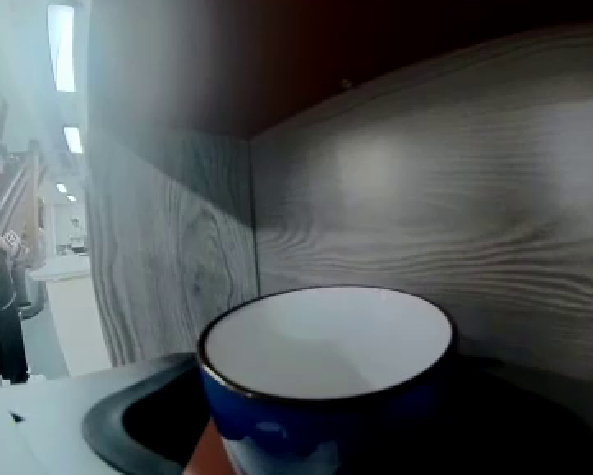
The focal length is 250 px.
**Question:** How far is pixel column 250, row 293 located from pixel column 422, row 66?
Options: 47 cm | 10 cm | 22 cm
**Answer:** 22 cm

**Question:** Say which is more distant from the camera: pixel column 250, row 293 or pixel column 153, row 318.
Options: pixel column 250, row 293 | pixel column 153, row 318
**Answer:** pixel column 250, row 293

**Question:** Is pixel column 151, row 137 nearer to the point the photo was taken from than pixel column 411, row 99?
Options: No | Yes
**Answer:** No

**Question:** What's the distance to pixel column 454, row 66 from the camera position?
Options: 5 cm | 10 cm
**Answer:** 10 cm

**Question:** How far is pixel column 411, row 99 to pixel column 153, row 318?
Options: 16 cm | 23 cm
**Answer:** 23 cm

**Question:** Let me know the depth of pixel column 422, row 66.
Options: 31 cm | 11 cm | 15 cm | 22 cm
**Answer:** 11 cm

